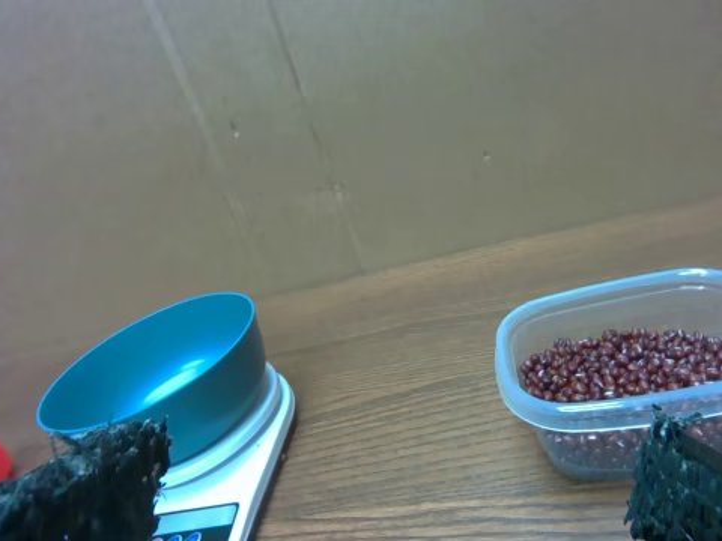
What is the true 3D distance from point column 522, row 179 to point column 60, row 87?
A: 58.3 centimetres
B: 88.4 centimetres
A
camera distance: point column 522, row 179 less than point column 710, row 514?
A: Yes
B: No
B
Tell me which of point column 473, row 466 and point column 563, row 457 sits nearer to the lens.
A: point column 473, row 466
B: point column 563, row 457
B
